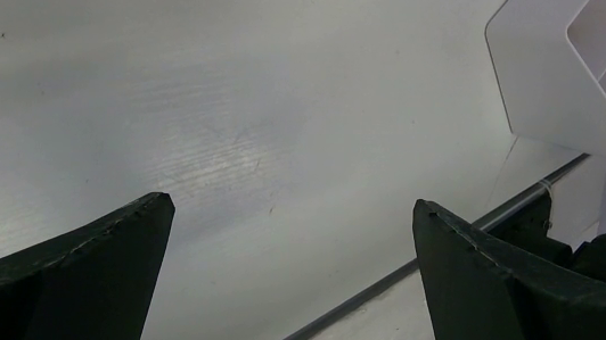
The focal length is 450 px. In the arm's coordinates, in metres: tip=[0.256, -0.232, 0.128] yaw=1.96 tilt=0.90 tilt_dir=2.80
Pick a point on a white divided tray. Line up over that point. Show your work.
White divided tray: pixel (599, 94)
Spot straight below the gripper: (156, 143)
Error right in the picture ≈ 0.325 m
Error up in the picture ≈ 0.010 m
Picture right, in the arm's axes = (cos(yaw), sin(yaw)) = (cos(1.96), sin(1.96)) = (-0.379, 0.925)
Picture up, in the arm's axes = (-sin(yaw), cos(yaw)) = (-0.925, -0.379)
Move = error right * picture right + error up * picture up = 0.325 * (-0.379, 0.925) + 0.010 * (-0.925, -0.379) = (-0.132, 0.297) m
Goal = tip + move = (0.256, -0.232) + (-0.132, 0.297) = (0.124, 0.065) m
Distance to move = sqrt((-0.132)^2 + 0.297^2) = 0.325 m
Lined up already (within 0.02 m)? 0.325 >= 0.02, so no
